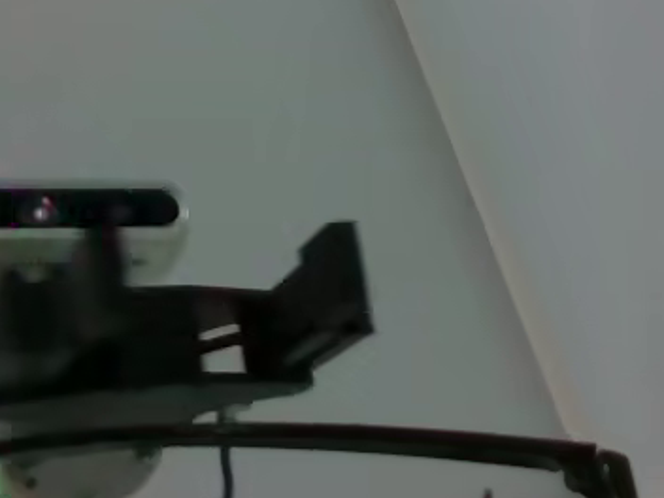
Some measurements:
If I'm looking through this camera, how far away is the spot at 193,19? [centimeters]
Roughly 78.6 centimeters.
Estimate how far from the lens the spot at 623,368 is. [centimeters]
Roughly 72.8 centimeters.
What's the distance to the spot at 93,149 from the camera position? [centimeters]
Roughly 76.2 centimeters.
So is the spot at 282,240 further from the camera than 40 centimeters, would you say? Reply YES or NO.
YES.
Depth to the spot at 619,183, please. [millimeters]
Roughly 667 millimeters.
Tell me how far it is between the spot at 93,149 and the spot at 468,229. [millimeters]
Roughly 279 millimeters.
